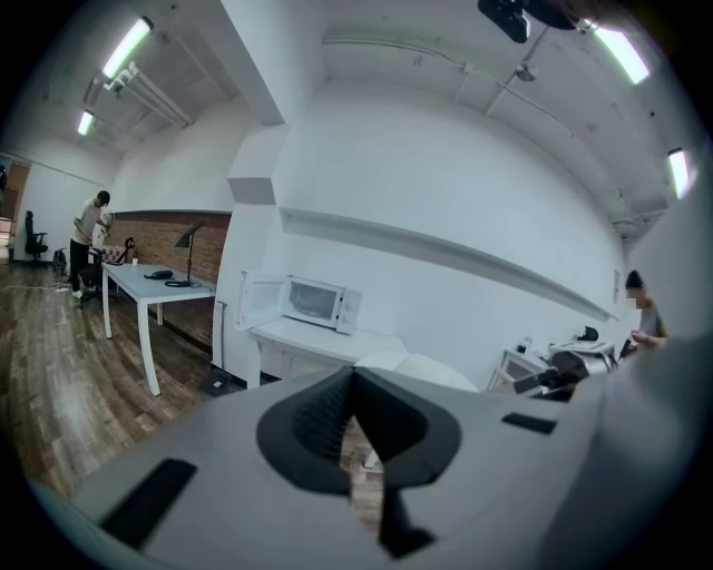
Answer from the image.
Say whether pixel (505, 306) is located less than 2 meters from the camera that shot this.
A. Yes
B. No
A.
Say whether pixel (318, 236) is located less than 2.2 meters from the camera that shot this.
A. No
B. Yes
B.
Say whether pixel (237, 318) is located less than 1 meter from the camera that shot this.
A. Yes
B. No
A.
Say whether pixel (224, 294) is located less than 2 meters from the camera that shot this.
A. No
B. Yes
B.
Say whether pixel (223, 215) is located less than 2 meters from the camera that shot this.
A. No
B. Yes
B.
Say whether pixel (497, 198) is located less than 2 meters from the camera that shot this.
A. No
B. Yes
B.
